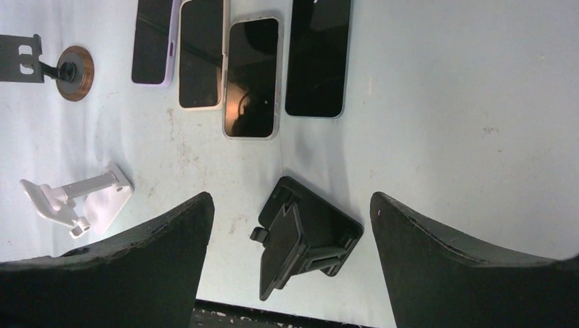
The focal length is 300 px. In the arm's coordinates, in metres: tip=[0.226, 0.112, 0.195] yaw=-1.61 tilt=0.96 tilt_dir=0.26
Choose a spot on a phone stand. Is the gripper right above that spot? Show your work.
Phone stand: pixel (294, 230)
Spot straight below the gripper: (360, 182)
Offset right in the image ~ -0.034 m
Offset up in the image ~ -0.034 m
Image right, in the arm's axes = (cos(yaw), sin(yaw)) = (cos(-1.61), sin(-1.61)) = (-0.039, -0.999)
Image up, in the arm's axes = (-sin(yaw), cos(yaw)) = (0.999, -0.039)
Move = offset right * image right + offset up * image up = -0.034 * (-0.039, -0.999) + (-0.034) * (0.999, -0.039) = (-0.033, 0.035) m
New position = tip + move = (0.226, 0.112) + (-0.033, 0.035) = (0.193, 0.147) m
Length of the move = sqrt((-0.033)**2 + 0.035**2) = 0.048 m
Lined up (within 0.02 m)? 0.048 >= 0.02, so no
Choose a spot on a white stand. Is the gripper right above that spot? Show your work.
White stand: pixel (107, 188)
Spot straight below the gripper: (360, 182)
Offset right in the image ~ -0.386 m
Offset up in the image ~ -0.012 m
Image right, in the arm's axes = (cos(yaw), sin(yaw)) = (cos(-1.61), sin(-1.61)) = (-0.039, -0.999)
Image up, in the arm's axes = (-sin(yaw), cos(yaw)) = (0.999, -0.039)
Move = offset right * image right + offset up * image up = -0.386 * (-0.039, -0.999) + (-0.012) * (0.999, -0.039) = (0.003, 0.386) m
New position = tip + move = (0.226, 0.112) + (0.003, 0.386) = (0.229, 0.498) m
Length of the move = sqrt(0.003**2 + 0.386**2) = 0.386 m
Lined up (within 0.02 m)? 0.386 >= 0.02, so no
